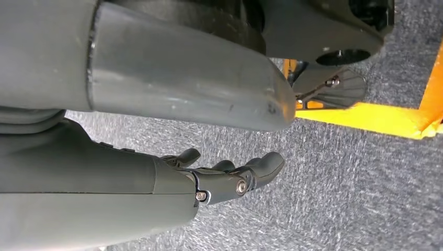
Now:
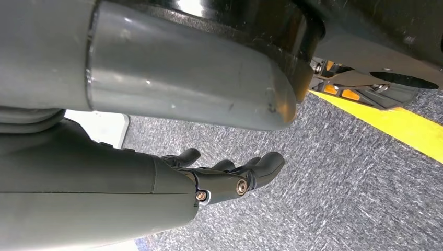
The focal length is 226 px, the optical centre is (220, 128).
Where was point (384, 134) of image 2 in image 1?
[356, 129]
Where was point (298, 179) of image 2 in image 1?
[298, 199]
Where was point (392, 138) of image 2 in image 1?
[364, 131]
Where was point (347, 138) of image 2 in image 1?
[327, 144]
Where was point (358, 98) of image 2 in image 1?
[321, 105]
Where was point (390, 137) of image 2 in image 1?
[362, 131]
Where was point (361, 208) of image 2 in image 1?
[366, 206]
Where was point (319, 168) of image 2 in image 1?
[313, 180]
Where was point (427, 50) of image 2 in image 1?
[343, 15]
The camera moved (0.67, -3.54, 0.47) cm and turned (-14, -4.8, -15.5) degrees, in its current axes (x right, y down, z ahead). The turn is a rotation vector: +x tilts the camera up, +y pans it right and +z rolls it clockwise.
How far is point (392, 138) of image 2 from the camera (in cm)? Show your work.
In image 1: (364, 131)
Lens distortion: small
Without the rotation = (364, 131) rotated by (14, 4.8, 15.5) degrees = (394, 118)
Parallax in y = 118 − 138 = -20 px
Pixels from centre = 118 − 128 = -10 px
Depth = (focal length × move down − pixels from centre × move ahead) / parallax = (226 × (-3.54) − (-10) × 0.47) / (-20) = (-800.04 − (-4.7)) / (-20) = -795.34 / (-20) = 39.8 cm
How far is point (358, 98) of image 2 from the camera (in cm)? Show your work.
In image 1: (321, 105)
Lens distortion: small
Without the rotation = (321, 105) rotated by (14, 4.8, 15.5) degrees = (360, 79)
Parallax in y = 79 − 98 = -19 px
Pixels from centre = 79 − 128 = -49 px
Depth = (focal length × move down − pixels from centre × move ahead) / parallax = (226 × (-3.54) − (-49) × 0.47) / (-19) = (-800.04 − (-23.03)) / (-19) = -777.01 / (-19) = 40.9 cm
